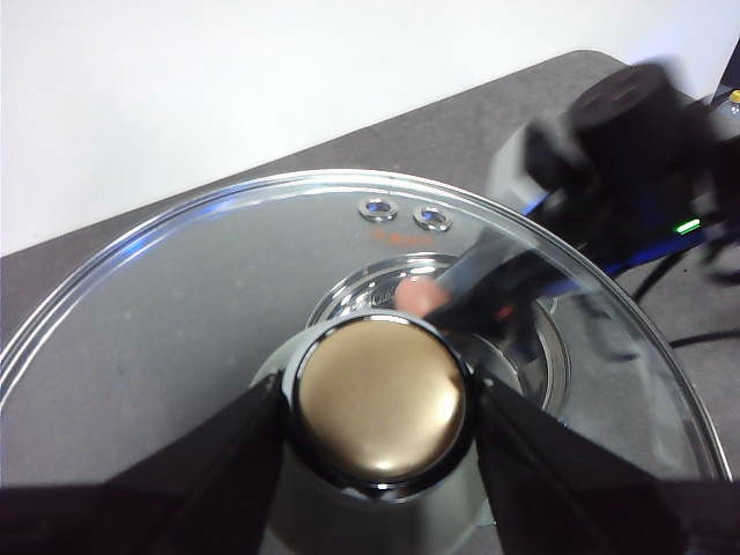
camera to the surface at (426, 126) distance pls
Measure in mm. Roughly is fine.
968
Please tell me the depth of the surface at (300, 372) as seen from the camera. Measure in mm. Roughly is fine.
116
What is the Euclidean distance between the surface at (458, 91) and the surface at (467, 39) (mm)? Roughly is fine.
98
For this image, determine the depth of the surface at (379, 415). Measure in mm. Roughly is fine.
110
